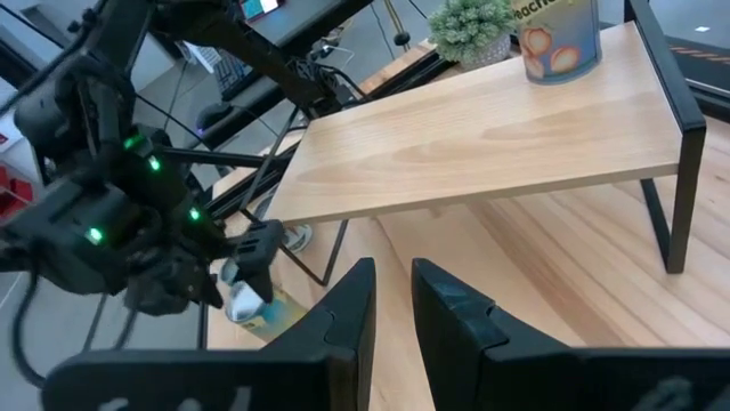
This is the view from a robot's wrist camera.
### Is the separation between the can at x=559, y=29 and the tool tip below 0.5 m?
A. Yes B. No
A

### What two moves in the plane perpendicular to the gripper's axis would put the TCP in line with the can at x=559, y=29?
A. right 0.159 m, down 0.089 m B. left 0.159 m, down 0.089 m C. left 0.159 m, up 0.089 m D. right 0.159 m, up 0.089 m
D

